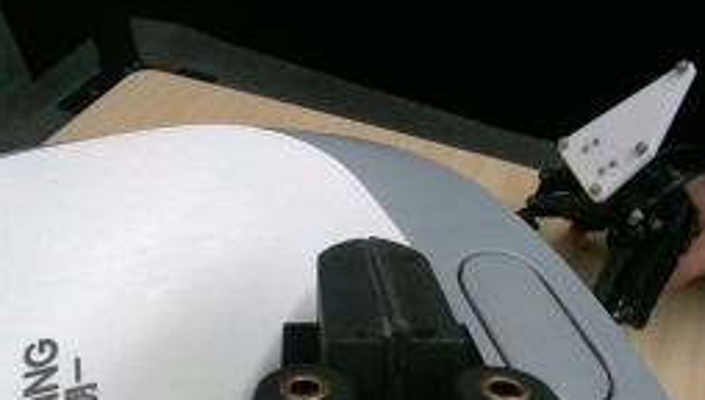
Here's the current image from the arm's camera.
What depth does the camera see the grey oval button @ 534,326 at (mm)? Reply in plain English. Answer: Its depth is about 122 mm.
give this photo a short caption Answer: white and grey object on a wooden table beside a black device
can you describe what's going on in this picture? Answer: a big, smooth white and grey object with some dark lettering on it sits on a light wood table, with a black part with two brass-ringed holes in the foreground. on the right, a hand is by a black mechanical device topped with a white plate that has small grey balls on it. the background is mostly dark.
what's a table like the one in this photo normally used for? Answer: it's normally used as a flat surface for putting things on or working at.
